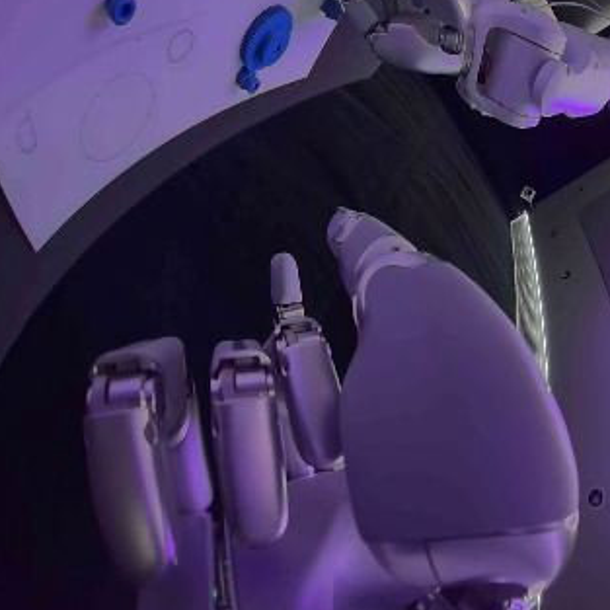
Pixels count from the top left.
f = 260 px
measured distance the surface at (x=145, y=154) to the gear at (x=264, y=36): 14cm
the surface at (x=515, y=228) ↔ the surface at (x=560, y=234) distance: 63cm
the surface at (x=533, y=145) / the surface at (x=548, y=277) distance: 121cm
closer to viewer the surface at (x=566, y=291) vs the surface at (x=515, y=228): the surface at (x=566, y=291)
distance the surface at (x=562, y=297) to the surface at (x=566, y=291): 5cm
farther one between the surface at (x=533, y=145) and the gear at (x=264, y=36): the surface at (x=533, y=145)
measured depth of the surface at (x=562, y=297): 119cm
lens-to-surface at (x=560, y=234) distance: 144cm
